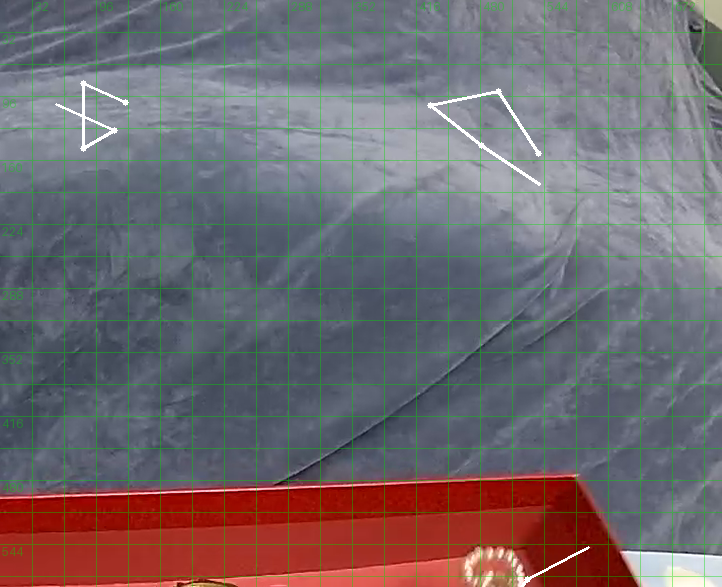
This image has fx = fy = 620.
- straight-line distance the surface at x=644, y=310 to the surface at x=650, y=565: 51cm
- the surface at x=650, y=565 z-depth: 30cm
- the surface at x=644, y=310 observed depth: 75cm
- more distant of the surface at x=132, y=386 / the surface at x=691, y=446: The surface at x=691, y=446
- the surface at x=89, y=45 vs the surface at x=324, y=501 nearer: The surface at x=324, y=501
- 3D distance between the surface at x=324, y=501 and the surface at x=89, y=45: 82cm
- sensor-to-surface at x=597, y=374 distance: 74cm
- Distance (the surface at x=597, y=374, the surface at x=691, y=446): 24cm
